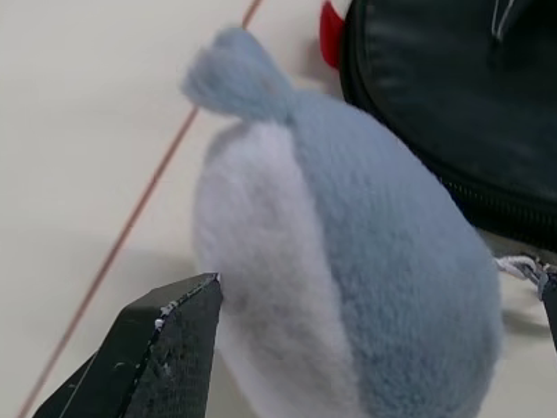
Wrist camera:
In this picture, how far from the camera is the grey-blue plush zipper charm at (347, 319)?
Estimated at 3.4 inches.

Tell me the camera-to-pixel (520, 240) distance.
Looks like 6.0 inches.

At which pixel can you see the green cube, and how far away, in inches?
There isn't a green cube in this view.

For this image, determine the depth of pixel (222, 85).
Somewhere near 4.0 inches.

